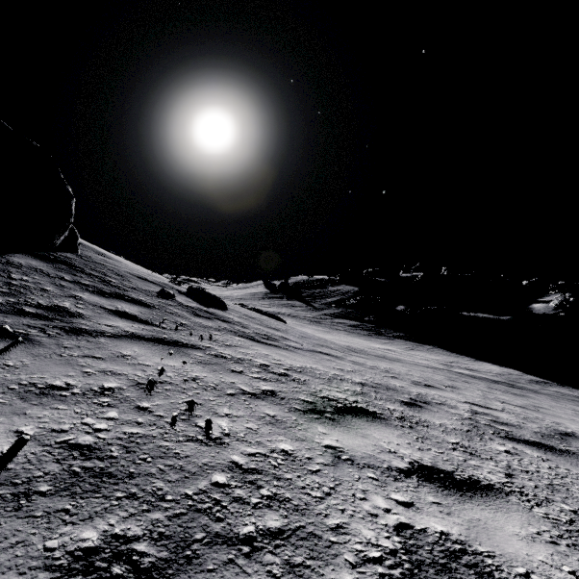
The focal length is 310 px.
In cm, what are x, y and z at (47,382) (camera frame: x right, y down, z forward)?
(-150, 58, 187)

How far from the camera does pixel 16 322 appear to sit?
9.31 ft

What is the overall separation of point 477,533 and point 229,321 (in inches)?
230

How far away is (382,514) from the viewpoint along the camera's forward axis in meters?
1.45

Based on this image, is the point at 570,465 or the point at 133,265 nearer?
the point at 570,465

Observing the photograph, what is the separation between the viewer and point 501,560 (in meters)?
1.32

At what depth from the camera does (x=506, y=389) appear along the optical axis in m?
12.3

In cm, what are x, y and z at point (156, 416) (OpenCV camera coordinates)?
(-79, 77, 180)

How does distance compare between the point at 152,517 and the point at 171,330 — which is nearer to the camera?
the point at 152,517

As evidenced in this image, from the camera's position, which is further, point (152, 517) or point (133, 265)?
point (133, 265)

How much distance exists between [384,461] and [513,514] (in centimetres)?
71

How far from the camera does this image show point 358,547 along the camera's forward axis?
1.20m

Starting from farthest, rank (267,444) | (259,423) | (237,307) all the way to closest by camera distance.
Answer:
(237,307) → (259,423) → (267,444)

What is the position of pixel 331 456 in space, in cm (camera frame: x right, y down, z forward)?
(26, 104, 188)

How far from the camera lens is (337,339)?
1933cm

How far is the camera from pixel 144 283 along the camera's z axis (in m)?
7.51

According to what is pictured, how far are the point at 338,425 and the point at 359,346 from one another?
15.3 m

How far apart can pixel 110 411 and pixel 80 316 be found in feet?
7.99

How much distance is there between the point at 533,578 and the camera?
1.26 meters

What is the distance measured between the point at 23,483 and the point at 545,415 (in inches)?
327

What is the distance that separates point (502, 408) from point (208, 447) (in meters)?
6.26

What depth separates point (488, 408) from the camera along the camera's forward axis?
209 inches

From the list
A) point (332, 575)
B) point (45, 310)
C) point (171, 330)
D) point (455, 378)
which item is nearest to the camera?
point (332, 575)
